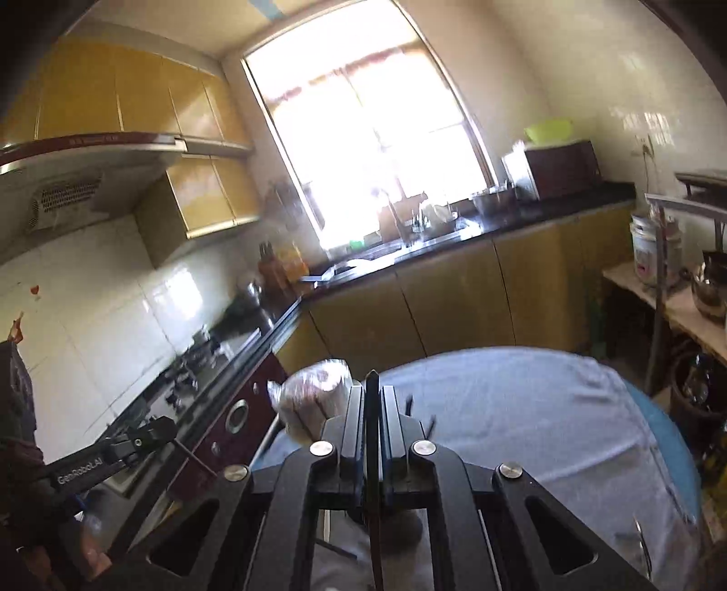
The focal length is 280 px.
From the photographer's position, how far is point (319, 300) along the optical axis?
1.221 meters

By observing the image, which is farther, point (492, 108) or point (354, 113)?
point (354, 113)

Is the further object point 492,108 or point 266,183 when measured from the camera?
point 266,183

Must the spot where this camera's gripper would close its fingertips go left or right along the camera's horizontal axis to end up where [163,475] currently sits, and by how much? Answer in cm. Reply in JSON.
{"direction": "left", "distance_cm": 42.7}

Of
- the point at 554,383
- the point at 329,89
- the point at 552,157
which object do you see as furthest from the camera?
the point at 329,89

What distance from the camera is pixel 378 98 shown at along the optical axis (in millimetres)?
1301

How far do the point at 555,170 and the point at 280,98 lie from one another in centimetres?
169.1

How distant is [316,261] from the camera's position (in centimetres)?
173.1

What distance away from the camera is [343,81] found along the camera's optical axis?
4.153 ft

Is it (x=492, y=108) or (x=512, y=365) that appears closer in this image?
(x=512, y=365)

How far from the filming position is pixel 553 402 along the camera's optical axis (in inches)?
16.24

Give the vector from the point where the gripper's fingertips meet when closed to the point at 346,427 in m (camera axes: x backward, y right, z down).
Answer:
(0.037, -0.009, 0.001)

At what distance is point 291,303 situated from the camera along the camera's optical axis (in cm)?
119.9

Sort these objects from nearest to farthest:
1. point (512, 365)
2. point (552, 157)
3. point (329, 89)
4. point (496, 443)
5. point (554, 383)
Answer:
point (496, 443) < point (554, 383) < point (512, 365) < point (552, 157) < point (329, 89)

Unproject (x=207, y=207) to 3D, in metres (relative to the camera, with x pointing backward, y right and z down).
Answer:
(-1.098, -0.771, -0.542)

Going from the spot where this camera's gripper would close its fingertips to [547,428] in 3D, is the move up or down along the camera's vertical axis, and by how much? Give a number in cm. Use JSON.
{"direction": "down", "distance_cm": 14.6}

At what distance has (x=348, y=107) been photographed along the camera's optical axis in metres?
1.348

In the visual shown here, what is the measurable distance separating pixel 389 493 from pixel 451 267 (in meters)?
1.095

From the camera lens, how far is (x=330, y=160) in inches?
59.69

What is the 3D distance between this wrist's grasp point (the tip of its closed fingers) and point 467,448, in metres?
0.386

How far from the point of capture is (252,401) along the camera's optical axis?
0.741 meters

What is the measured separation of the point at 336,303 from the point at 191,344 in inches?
29.63

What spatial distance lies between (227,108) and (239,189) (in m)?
0.604

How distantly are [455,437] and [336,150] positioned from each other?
166.0 centimetres

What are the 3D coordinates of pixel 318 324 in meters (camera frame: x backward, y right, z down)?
(-1.268, -0.229, 0.020)

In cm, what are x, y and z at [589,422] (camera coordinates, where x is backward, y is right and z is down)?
(-33.3, 36.7, 17.0)

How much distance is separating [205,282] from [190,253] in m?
0.191
